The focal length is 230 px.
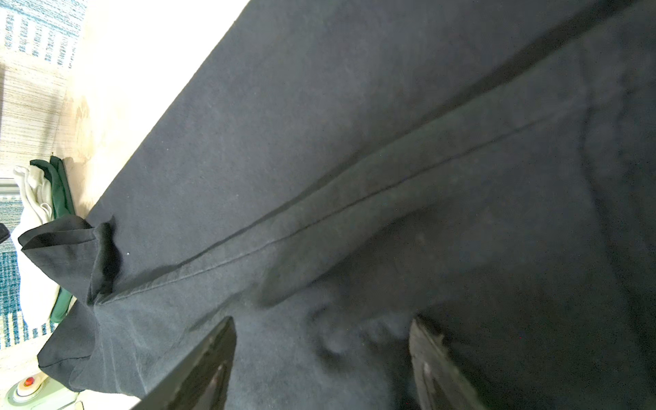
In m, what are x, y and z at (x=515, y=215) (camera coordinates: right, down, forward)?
(0.063, 0.004, 0.075)

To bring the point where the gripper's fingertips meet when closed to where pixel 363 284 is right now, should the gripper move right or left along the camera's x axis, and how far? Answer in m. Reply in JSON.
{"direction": "right", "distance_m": 0.018}

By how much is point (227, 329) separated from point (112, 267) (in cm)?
26.2

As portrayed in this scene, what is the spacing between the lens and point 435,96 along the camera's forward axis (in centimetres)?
8.5

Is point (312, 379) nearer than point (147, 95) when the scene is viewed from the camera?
Yes

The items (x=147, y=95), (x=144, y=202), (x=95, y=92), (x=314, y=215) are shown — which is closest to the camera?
(x=314, y=215)

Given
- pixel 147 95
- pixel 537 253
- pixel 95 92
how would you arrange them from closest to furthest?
pixel 537 253 → pixel 147 95 → pixel 95 92

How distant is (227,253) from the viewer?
13.6cm

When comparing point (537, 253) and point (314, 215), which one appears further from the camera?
point (314, 215)

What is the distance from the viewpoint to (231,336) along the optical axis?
9.1 centimetres

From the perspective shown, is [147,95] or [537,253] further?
[147,95]

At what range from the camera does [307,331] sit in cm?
11.7

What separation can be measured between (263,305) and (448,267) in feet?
0.31

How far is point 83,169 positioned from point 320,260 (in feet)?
1.57

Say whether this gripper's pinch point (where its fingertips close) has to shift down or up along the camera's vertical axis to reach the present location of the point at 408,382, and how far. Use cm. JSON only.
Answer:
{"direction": "down", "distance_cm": 2.1}

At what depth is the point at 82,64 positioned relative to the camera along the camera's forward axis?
0.35 meters

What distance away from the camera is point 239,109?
13.6cm

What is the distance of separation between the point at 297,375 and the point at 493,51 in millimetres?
158

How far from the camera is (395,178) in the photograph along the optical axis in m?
0.09

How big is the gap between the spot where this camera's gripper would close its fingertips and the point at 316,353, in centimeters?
2.9

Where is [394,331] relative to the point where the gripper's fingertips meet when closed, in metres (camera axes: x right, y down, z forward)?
(0.031, 0.001, 0.003)

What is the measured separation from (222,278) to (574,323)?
0.16 metres

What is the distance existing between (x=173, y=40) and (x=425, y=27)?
0.683ft

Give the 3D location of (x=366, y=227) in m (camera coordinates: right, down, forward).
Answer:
(0.018, 0.010, 0.097)

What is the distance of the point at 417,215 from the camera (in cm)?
9.0

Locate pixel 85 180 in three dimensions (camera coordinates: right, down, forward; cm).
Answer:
(-38.6, -3.3, 36.9)

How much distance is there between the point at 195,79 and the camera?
161mm
